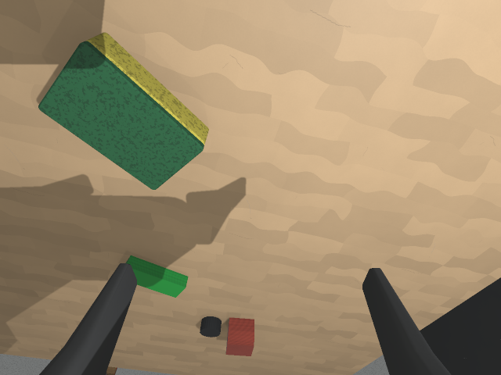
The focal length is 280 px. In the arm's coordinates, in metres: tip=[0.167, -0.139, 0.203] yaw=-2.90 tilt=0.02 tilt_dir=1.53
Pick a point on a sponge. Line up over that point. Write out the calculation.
Sponge: pixel (124, 112)
Going straight down, the gripper lands at: (253, 132)
Gap right in the picture ≈ -0.080 m
Gap up in the picture ≈ 0.028 m
Picture right, in the arm's axes = (cos(yaw), sin(yaw)) = (cos(-2.90), sin(-2.90)) = (-0.971, -0.239)
Picture up, in the arm's axes = (-sin(yaw), cos(yaw)) = (0.239, -0.971)
Move = gap right × picture right + gap up × picture up = -0.080 × (-0.971, -0.239) + 0.028 × (0.239, -0.971) = (0.084, -0.008) m
New position = tip + move = (0.167, -0.139) + (0.084, -0.008) = (0.251, -0.147) m
Length of the move = √(0.084² + (-0.008)²) = 0.084 m
Lined up already (within 0.02 m)? 0.084 ≥ 0.02, so no
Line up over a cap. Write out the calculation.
Cap: pixel (210, 326)
Going straight down, the gripper lands at: (253, 132)
Gap right in the picture ≈ -0.055 m
Gap up in the picture ≈ -0.292 m
Picture right, in the arm's axes = (cos(yaw), sin(yaw)) = (cos(-2.90), sin(-2.90)) = (-0.971, -0.239)
Picture up, in the arm's axes = (-sin(yaw), cos(yaw)) = (0.239, -0.971)
Move = gap right × picture right + gap up × picture up = -0.055 × (-0.971, -0.239) + (-0.292) × (0.239, -0.971) = (-0.016, 0.297) m
New position = tip + move = (0.167, -0.139) + (-0.016, 0.297) = (0.151, 0.158) m
Length of the move = √((-0.016)² + 0.297²) = 0.297 m
Lined up already (within 0.02 m)? 0.297 ≥ 0.02, so no
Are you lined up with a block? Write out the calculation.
Block: pixel (157, 277)
Going straight down, the gripper lands at: (253, 132)
Gap right in the picture ≈ -0.104 m
Gap up in the picture ≈ -0.175 m
Picture right, in the arm's axes = (cos(yaw), sin(yaw)) = (cos(-2.90), sin(-2.90)) = (-0.971, -0.239)
Picture up, in the arm's axes = (-sin(yaw), cos(yaw)) = (0.239, -0.971)
Move = gap right × picture right + gap up × picture up = -0.104 × (-0.971, -0.239) + (-0.175) × (0.239, -0.971) = (0.059, 0.195) m
New position = tip + move = (0.167, -0.139) + (0.059, 0.195) = (0.226, 0.056) m
Length of the move = √(0.059² + 0.195²) = 0.204 m
Lined up (within 0.02 m)? 0.204 ≥ 0.02, so no
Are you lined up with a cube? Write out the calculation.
Cube: pixel (240, 337)
Going straight down, the gripper lands at: (253, 132)
Gap right in the picture ≈ -0.013 m
Gap up in the picture ≈ -0.296 m
Picture right, in the arm's axes = (cos(yaw), sin(yaw)) = (cos(-2.90), sin(-2.90)) = (-0.971, -0.239)
Picture up, in the arm's axes = (-sin(yaw), cos(yaw)) = (0.239, -0.971)
Move = gap right × picture right + gap up × picture up = -0.013 × (-0.971, -0.239) + (-0.296) × (0.239, -0.971) = (-0.058, 0.291) m
New position = tip + move = (0.167, -0.139) + (-0.058, 0.291) = (0.109, 0.152) m
Length of the move = √((-0.058)² + 0.291²) = 0.297 m
Lined up (within 0.02 m)? 0.297 ≥ 0.02, so no
